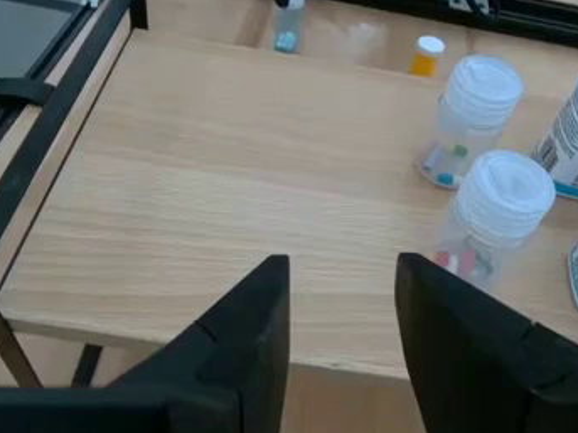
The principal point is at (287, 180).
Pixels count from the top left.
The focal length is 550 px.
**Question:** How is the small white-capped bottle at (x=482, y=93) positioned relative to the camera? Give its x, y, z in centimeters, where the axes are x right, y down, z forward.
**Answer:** (8.4, -3.8, 23.7)

